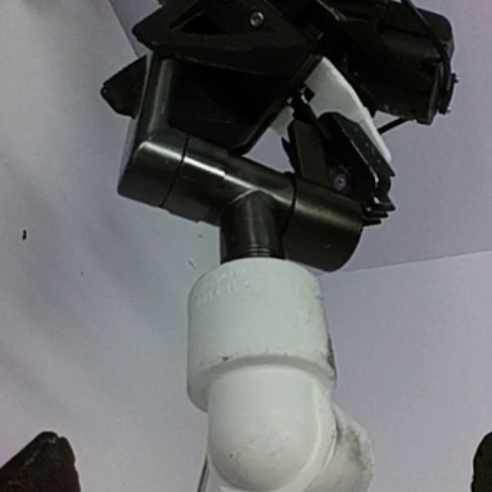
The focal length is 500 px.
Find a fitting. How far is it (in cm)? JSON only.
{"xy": [270, 387], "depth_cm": 10.1}
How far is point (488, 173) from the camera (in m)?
0.809
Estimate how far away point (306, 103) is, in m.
0.253
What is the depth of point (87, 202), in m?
0.584
